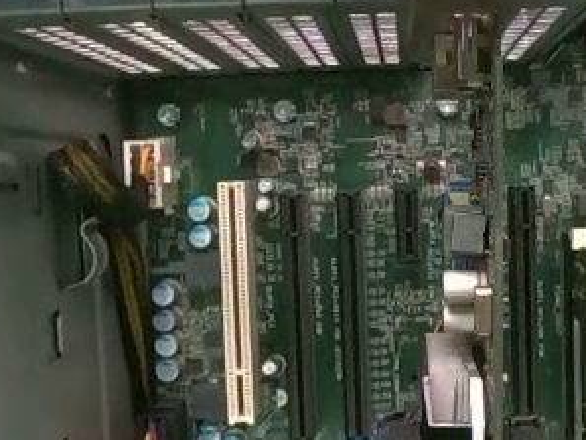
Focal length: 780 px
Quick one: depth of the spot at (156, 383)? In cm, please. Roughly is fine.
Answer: 30 centimetres
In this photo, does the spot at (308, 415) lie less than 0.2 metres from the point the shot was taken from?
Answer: no
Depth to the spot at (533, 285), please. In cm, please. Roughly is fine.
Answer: 27 centimetres
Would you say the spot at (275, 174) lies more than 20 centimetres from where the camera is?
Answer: yes
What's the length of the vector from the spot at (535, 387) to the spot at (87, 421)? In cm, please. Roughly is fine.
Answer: 15 centimetres
